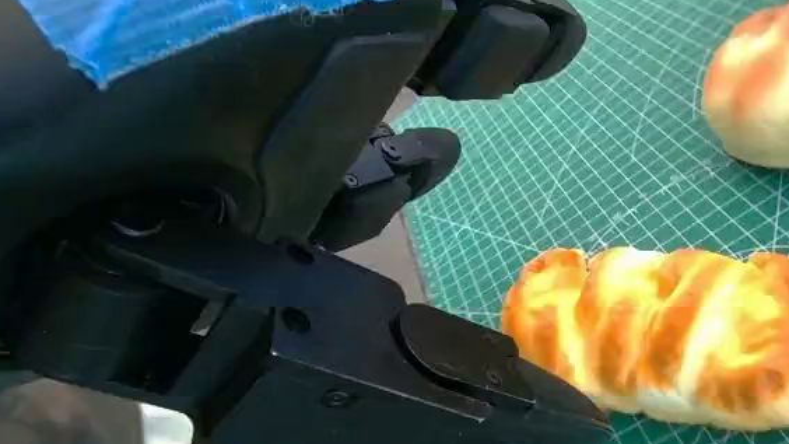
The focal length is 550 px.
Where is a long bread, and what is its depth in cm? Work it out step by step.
Pixel: (670, 332)
Edge pixels: (662, 420), (670, 252)
Size in the image = sqrt((670 - 662)^2 + (420 - 252)^2) = 168 px
True size ≈ 5.6 cm
Distance = focal length * true size / size in the image = 550 * 5.6 / 168 = 18.3 cm
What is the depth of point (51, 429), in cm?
23.9
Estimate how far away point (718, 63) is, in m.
0.225
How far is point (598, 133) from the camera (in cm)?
31.4
